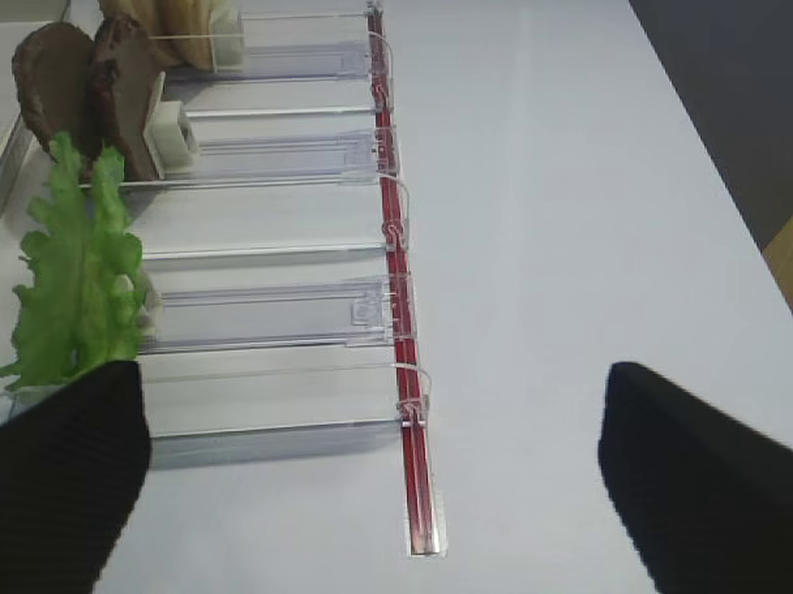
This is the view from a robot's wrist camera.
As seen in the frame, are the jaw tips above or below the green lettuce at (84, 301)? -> Below.
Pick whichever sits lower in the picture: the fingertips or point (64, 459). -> Point (64, 459).
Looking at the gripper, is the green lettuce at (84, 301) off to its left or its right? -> Left.
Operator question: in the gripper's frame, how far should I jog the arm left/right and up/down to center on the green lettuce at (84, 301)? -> 11.8 cm to the left / 4.2 cm down.
